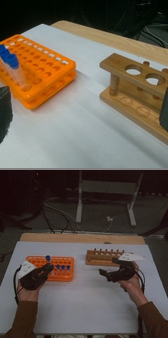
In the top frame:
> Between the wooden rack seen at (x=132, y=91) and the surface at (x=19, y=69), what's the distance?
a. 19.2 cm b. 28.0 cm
a.
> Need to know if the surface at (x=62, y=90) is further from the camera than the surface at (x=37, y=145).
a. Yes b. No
a.
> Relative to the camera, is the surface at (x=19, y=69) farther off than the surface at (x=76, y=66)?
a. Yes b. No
b.
